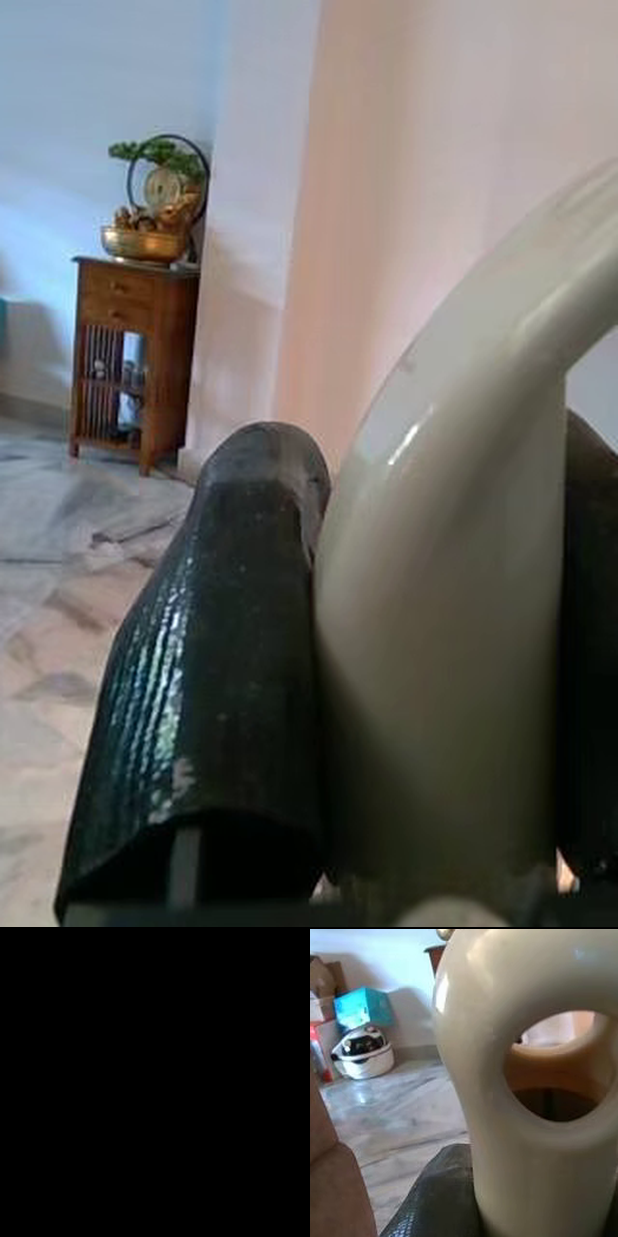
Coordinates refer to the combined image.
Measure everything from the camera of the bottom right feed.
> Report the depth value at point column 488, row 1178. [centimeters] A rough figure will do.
6 centimeters
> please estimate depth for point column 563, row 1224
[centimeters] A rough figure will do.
6 centimeters
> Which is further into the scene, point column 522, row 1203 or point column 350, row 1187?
Point column 350, row 1187
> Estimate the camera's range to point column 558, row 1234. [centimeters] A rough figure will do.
6 centimeters
